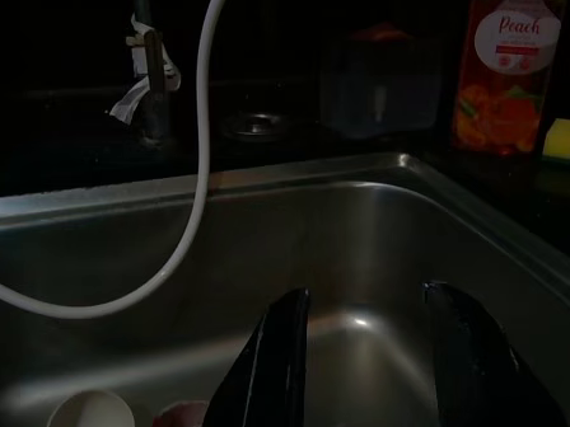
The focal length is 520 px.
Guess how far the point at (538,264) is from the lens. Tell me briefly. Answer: The distance between the lens and the point at (538,264) is 0.372 m.
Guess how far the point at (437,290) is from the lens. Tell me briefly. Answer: The distance between the lens and the point at (437,290) is 0.103 m.
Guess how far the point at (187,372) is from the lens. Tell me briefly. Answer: The distance between the lens and the point at (187,372) is 0.517 m.
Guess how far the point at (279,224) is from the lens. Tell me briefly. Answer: The distance between the lens and the point at (279,224) is 0.519 m.
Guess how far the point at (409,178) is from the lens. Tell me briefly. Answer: The distance between the lens and the point at (409,178) is 0.520 m.
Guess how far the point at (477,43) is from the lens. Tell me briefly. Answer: The distance between the lens and the point at (477,43) is 0.462 m.
